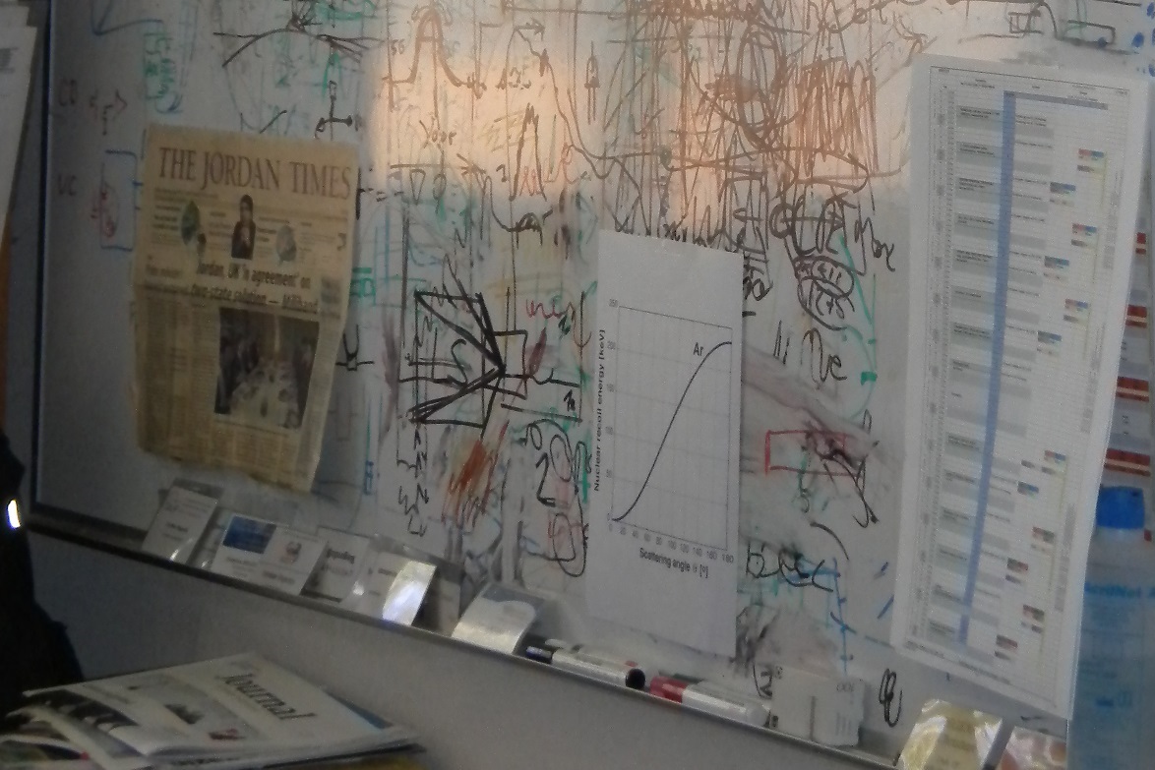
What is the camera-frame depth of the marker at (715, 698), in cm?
373.0
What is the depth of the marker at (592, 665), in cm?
386.8
